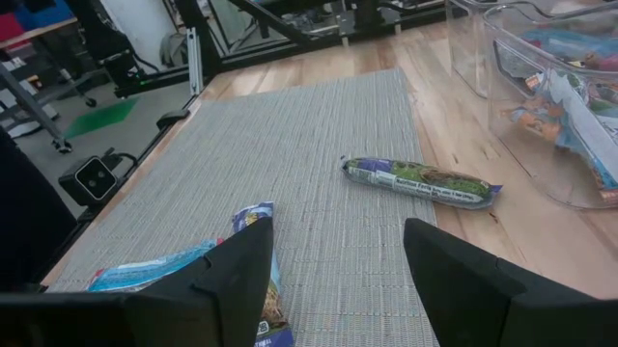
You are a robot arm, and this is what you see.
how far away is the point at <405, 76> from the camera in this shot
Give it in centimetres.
47.7
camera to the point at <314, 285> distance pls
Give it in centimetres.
23.1
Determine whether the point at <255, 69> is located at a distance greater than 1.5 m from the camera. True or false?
false
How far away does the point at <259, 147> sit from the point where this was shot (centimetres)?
41.1
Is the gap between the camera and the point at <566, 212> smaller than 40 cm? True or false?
true
